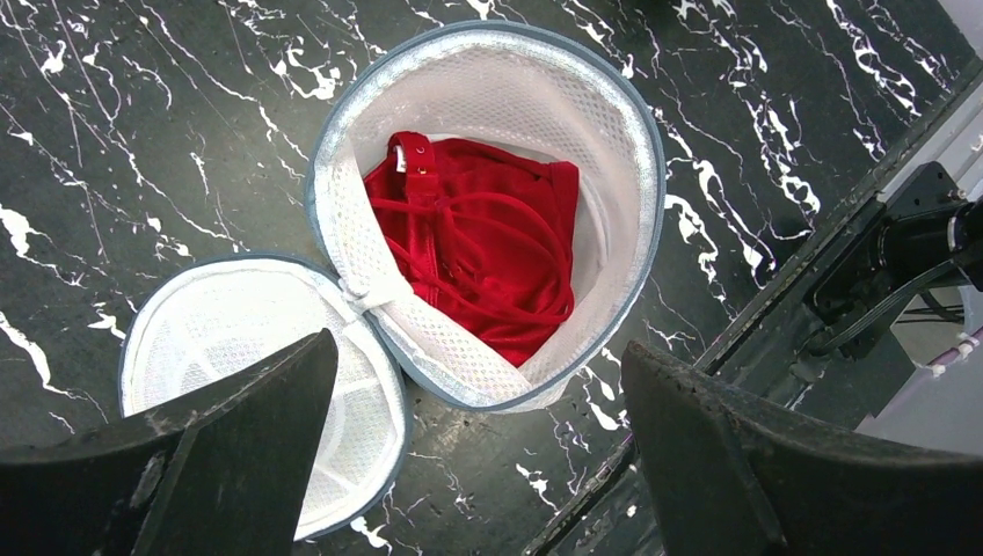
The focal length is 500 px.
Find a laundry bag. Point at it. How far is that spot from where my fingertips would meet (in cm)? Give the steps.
Where the fingertips would meet: pixel (475, 346), depth ~ 14.9 cm
Laundry bag: pixel (496, 83), depth ~ 22.9 cm
Ahead = object depth - fingertip depth = 22.9 - 14.9 = 8.0 cm
Right of the fingertips ~ 0.8 cm
Down from the fingertips ~ -11.0 cm
Total distance = sqrt(ahead**2 + right**2 + down**2) = sqrt(8.0**2 + 0.8**2 + (-11.0)**2) = 13.6 cm
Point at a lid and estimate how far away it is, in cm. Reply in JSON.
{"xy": [240, 306], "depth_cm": 23.6}
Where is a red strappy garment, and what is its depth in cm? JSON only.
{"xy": [472, 203], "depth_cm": 28.1}
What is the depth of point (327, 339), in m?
0.143
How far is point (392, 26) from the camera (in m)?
0.342
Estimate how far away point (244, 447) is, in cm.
9.4
